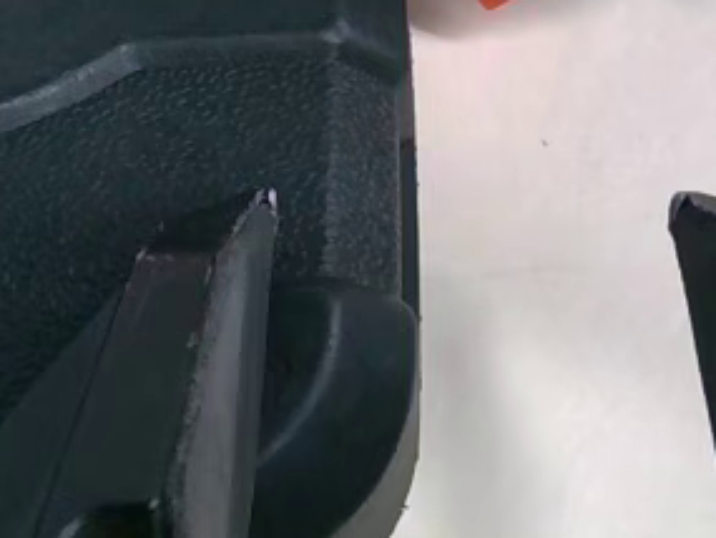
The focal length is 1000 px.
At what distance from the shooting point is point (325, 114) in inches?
4.46

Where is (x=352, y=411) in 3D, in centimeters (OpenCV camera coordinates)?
(0.0, 1.3, 9.8)

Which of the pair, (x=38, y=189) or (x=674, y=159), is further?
(x=674, y=159)

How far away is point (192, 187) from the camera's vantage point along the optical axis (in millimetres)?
107

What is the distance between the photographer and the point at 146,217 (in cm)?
10.5

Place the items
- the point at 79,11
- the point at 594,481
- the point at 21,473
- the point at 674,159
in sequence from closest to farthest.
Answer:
the point at 21,473 → the point at 79,11 → the point at 594,481 → the point at 674,159

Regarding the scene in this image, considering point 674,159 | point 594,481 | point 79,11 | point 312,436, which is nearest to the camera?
point 312,436

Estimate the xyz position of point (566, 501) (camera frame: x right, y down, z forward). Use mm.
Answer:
(31, 34, 148)

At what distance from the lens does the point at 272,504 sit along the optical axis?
0.09m

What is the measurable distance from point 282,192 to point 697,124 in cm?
10.3

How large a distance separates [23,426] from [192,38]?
5.8 cm

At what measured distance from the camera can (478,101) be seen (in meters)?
0.18

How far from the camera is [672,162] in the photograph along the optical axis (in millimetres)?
176

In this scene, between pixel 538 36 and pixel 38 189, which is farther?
pixel 538 36

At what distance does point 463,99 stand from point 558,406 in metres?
0.06

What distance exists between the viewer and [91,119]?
0.11 metres

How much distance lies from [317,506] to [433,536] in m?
0.06

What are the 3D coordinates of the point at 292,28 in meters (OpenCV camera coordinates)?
(-0.008, -0.029, 0.117)

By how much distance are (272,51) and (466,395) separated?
6.6 cm

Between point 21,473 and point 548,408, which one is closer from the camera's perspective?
point 21,473

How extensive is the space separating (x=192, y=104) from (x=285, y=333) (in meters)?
0.03

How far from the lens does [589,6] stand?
0.635ft

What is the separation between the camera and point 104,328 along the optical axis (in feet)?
0.27
